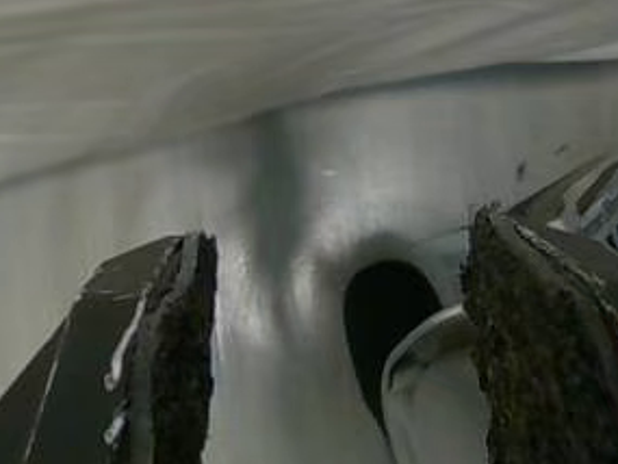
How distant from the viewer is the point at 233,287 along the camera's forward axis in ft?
2.042

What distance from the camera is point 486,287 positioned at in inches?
4.11

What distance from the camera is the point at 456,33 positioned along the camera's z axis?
12.23 inches

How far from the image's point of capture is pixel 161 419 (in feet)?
0.249

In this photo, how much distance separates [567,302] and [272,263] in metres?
0.545

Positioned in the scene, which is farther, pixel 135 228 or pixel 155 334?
pixel 135 228

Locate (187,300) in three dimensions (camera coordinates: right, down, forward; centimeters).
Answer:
(-1.2, 0.7, 8.9)

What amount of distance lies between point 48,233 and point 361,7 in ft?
1.318

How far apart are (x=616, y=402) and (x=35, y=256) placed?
0.578 meters

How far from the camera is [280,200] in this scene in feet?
2.030

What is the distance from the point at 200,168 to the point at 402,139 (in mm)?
142

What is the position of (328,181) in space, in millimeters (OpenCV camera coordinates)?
(13, -35, 619)

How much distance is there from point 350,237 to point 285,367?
10.2 cm

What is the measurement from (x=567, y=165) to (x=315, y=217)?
0.588 feet

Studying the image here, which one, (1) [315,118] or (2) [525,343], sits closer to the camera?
(2) [525,343]

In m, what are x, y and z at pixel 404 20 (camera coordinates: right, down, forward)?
(0.031, -0.069, 0.286)

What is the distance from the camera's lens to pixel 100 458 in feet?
0.218

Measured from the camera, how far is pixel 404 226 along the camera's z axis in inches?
24.51

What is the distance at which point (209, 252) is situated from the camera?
0.106 meters

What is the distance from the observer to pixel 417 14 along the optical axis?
282 millimetres
